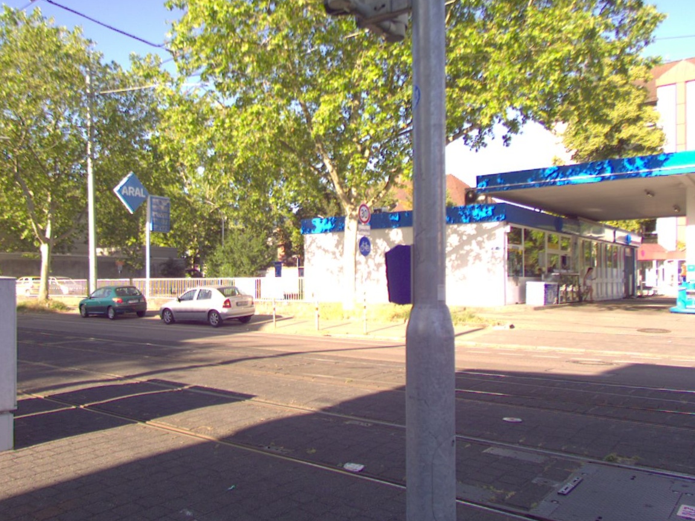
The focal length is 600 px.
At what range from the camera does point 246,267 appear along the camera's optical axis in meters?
31.8

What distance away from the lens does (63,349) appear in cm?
1188

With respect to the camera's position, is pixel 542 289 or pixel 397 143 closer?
pixel 397 143

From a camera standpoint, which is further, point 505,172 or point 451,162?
point 505,172

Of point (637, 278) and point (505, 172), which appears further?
point (637, 278)

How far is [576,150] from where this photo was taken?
54662 mm

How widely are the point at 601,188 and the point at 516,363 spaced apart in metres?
15.2

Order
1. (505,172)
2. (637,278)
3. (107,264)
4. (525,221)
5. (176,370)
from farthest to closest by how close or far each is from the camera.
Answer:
(107,264), (637,278), (525,221), (505,172), (176,370)

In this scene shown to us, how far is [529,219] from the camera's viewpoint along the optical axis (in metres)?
25.8

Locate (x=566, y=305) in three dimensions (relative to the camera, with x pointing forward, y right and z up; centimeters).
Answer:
(2632, 895, -181)

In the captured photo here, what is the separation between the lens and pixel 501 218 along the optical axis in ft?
77.7

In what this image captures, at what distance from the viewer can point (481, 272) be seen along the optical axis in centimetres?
2416

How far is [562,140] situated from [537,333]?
4253cm

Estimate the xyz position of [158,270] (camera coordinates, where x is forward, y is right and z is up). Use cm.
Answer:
(5498, -1778, -87)

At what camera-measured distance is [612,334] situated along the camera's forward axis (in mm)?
16571

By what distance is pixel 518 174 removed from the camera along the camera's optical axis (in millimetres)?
23229

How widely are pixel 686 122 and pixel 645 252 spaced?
10953 millimetres

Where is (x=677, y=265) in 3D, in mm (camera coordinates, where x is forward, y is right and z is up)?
(50591, 25286, -430)

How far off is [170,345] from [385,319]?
29.5 feet

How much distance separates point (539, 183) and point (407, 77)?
2210 cm

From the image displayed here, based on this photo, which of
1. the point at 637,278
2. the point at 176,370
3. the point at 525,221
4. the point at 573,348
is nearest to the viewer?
the point at 176,370

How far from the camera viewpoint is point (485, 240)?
24097 millimetres

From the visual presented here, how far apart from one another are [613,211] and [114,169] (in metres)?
25.4
